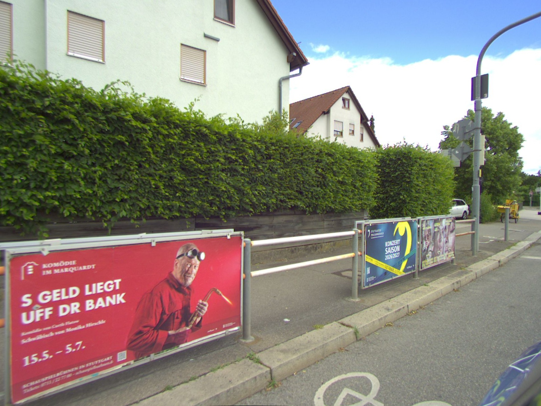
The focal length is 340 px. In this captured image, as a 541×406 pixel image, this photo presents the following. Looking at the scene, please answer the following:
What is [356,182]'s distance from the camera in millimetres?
8745

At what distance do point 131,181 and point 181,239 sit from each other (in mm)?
1447

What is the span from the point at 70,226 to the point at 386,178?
9753 mm

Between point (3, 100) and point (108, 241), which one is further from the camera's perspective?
point (108, 241)

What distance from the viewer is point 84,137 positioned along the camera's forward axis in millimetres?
4211

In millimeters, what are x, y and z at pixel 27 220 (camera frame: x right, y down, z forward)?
(-2998, 207, 3970)

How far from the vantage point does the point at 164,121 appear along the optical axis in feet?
16.4

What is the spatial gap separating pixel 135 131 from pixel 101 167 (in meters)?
0.70

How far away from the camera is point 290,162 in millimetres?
7093

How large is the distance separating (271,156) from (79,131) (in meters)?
3.58

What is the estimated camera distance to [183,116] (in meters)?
5.09

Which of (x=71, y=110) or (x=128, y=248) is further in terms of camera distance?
(x=128, y=248)

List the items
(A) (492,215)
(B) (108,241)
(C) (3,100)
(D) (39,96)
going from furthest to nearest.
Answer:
(A) (492,215) → (B) (108,241) → (D) (39,96) → (C) (3,100)

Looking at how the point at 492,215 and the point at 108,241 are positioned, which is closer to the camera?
the point at 108,241

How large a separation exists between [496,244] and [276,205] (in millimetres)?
8100

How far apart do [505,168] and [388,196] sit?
710 inches

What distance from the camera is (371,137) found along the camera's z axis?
35.6 m

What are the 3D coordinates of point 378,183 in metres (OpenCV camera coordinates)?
(3.11, -0.55, 9.91)

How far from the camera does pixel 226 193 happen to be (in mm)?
5844

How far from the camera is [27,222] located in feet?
13.0

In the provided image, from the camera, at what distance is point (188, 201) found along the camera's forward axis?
5.42 metres

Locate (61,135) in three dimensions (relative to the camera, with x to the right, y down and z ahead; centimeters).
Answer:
(-259, -81, 400)

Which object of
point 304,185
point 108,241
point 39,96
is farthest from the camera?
point 304,185
